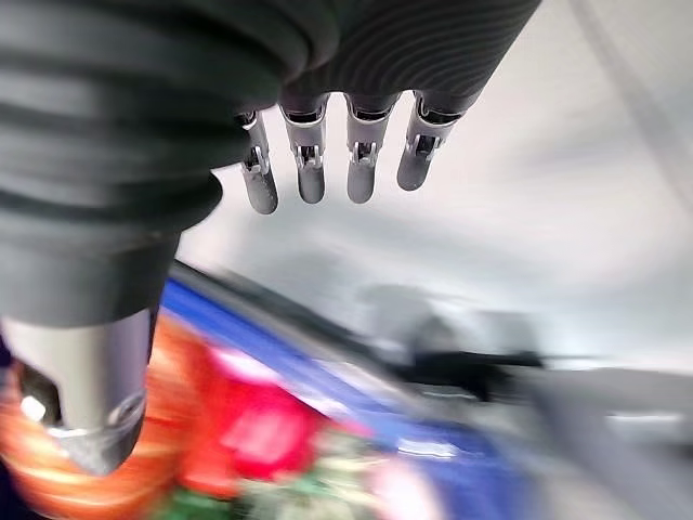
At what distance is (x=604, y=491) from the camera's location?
0.19m

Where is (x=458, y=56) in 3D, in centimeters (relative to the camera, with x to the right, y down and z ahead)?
(3.0, -5.0, 7.9)

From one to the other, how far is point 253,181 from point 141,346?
0.10 metres

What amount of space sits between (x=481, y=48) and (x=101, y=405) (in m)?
0.10

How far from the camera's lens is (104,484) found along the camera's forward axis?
29.4cm

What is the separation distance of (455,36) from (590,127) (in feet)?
0.66

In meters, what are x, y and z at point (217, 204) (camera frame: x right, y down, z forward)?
(-0.020, -0.013, 0.061)

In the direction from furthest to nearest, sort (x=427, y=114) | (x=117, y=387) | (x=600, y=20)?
(x=600, y=20), (x=427, y=114), (x=117, y=387)

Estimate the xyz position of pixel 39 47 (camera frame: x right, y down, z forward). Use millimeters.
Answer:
(-28, -22, 34)

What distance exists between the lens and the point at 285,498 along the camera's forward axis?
357 millimetres

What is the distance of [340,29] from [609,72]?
216 mm

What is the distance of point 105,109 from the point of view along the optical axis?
0.04m

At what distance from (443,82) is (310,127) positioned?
0.181 feet

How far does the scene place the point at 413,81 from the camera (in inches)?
3.48

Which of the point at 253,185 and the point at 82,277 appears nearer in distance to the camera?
the point at 82,277

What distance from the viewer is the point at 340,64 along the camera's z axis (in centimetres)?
7.6

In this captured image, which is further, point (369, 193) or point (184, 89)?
point (369, 193)

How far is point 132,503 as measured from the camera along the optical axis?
1.017ft

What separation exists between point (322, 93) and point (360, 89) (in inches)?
0.41

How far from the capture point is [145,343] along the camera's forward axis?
2.47 inches

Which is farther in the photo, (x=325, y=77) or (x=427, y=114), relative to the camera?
(x=427, y=114)

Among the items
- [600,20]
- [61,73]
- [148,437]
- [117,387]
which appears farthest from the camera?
[148,437]

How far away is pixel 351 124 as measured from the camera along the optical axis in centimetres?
14.0
